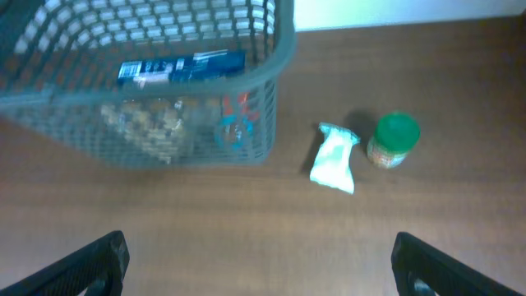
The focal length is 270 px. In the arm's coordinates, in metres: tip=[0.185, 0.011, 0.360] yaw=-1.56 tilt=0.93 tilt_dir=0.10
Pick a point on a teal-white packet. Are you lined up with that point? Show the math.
Teal-white packet: at (331, 175)
Spot straight below the gripper: (287, 282)
Gap right in the picture ~ 0.082 m
Gap up in the picture ~ 0.164 m
Picture right, in the arm's axes = (cos(yaw), sin(yaw)) = (cos(-1.56), sin(-1.56)) = (0.011, -1.000)
Picture up, in the arm's axes = (-sin(yaw), cos(yaw)) = (1.000, 0.011)
Move = gap right * picture right + gap up * picture up = 0.082 * (0.011, -1.000) + 0.164 * (1.000, 0.011) = (0.165, -0.080) m
Target = tip + move = (0.185, 0.011) + (0.165, -0.080) = (0.350, -0.069) m
Length of the move = sqrt(0.165**2 + (-0.080)**2) = 0.183 m
Lined up (within 0.02 m)? 0.183 >= 0.02, so no
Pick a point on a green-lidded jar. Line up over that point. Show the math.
Green-lidded jar: at (393, 141)
Spot straight below the gripper: (287, 282)
Gap right in the picture ~ 0.176 m
Gap up in the picture ~ 0.199 m
Picture right, in the arm's axes = (cos(yaw), sin(yaw)) = (cos(-1.56), sin(-1.56)) = (0.011, -1.000)
Picture up, in the arm's axes = (-sin(yaw), cos(yaw)) = (1.000, 0.011)
Move = gap right * picture right + gap up * picture up = 0.176 * (0.011, -1.000) + 0.199 * (1.000, 0.011) = (0.201, -0.174) m
Target = tip + move = (0.185, 0.011) + (0.201, -0.174) = (0.386, -0.163) m
Length of the move = sqrt(0.201**2 + (-0.174)**2) = 0.266 m
Lined up before moving (within 0.02 m)? 0.266 >= 0.02, so no
